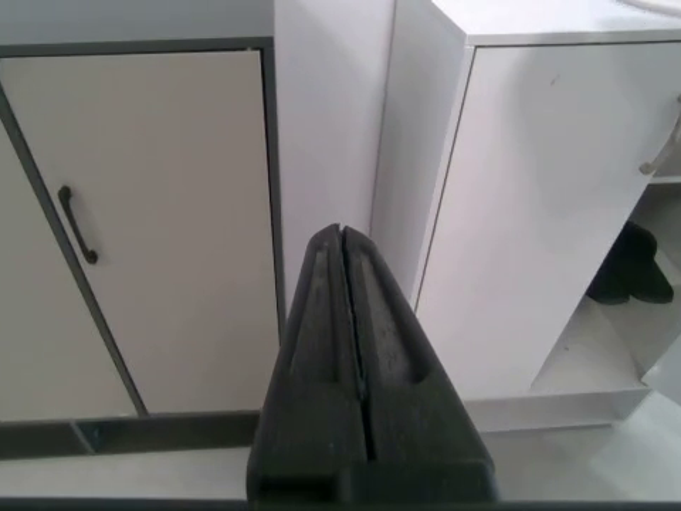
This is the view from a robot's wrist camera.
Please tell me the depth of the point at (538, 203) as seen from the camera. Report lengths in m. 0.582m.
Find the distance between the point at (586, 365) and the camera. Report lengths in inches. 37.5in.
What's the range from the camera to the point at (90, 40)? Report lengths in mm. 392mm.
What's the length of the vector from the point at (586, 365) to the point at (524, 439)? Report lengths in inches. 7.8in.
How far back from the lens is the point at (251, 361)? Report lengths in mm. 724mm.
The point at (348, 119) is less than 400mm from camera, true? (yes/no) No.
